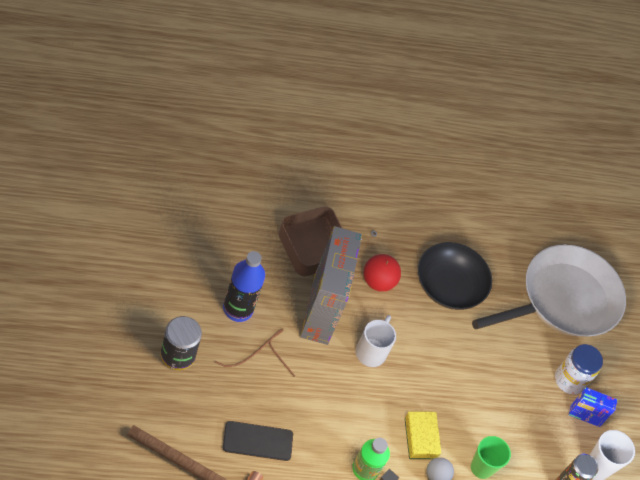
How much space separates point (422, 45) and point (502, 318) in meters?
0.822

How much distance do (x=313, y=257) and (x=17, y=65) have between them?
0.830 metres

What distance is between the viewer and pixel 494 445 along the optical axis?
280.5 cm

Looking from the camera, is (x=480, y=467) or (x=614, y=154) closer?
(x=480, y=467)

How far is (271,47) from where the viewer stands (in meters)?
3.328

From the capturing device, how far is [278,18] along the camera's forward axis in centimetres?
338.3

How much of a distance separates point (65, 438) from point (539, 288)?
1131 millimetres

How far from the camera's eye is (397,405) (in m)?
2.876

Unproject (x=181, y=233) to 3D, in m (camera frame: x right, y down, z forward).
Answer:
(-0.307, -0.014, 2.993)

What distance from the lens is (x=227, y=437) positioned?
2750 mm

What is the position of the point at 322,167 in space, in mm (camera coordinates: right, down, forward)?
(6, -170, 3167)

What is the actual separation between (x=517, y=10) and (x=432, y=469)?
4.509 feet

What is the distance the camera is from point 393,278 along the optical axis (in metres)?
2.966

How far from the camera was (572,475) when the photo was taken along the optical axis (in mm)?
2750

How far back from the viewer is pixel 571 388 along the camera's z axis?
2.950 metres

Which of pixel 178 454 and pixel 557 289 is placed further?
pixel 557 289

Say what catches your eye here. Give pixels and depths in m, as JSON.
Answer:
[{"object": "jar", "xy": [579, 369], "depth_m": 2.890}, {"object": "bottle", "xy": [244, 288], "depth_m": 2.785}]
